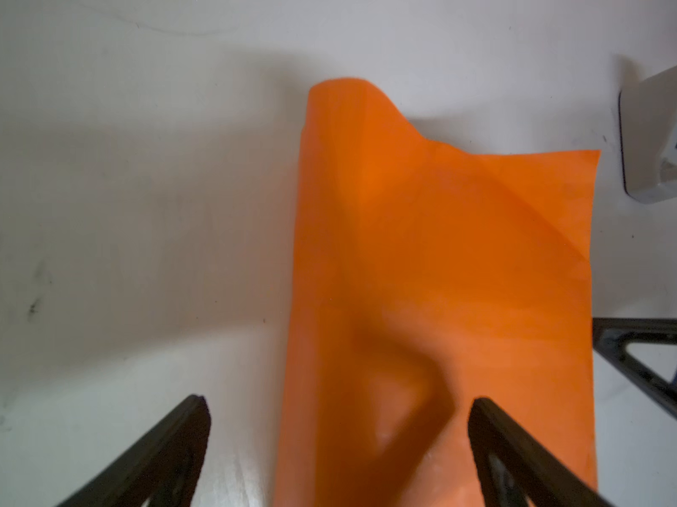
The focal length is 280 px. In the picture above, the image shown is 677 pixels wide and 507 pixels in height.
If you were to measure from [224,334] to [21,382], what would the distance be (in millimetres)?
82

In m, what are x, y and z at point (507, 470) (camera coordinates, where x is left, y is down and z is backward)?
(-0.045, 0.054, -0.075)

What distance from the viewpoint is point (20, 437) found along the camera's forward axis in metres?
0.12

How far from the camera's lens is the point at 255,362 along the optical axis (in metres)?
0.15

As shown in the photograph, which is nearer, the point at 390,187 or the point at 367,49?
the point at 390,187

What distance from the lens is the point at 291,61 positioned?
0.18m

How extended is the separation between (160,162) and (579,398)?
0.23m

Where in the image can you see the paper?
(441, 284)

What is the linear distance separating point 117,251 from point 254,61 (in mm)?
125

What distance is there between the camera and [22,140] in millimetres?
130

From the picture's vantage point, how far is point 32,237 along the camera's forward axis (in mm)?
127

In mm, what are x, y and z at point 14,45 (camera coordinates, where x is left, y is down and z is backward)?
(151, -91, -132)

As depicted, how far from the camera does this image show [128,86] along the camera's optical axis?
146mm

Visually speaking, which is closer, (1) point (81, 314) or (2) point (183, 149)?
(1) point (81, 314)

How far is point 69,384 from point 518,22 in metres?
0.41

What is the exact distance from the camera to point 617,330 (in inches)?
7.19

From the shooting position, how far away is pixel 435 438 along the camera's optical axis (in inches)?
4.26
